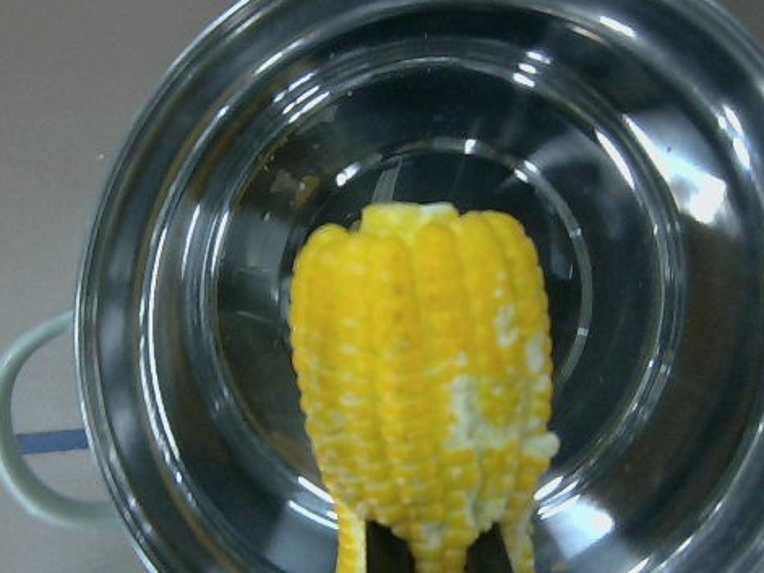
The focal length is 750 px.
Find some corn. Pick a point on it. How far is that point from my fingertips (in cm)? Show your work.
Where the fingertips would meet: pixel (429, 561), depth ≈ 16.0 cm
Corn: pixel (422, 328), depth ≈ 13.4 cm
Forward = object depth − fingertip depth = 13.4 − 16.0 = -2.6 cm
Right of the fingertips ≈ -0.3 cm
Down from the fingertips ≈ -5.1 cm
Distance = √(forward² + right² + down²) = √((-2.6)² + (-0.3)² + (-5.1)²) = 5.7 cm
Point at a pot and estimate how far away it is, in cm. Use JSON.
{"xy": [534, 73], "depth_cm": 28.3}
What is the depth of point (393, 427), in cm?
13.4
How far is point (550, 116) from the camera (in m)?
0.30
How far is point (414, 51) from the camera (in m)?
0.27
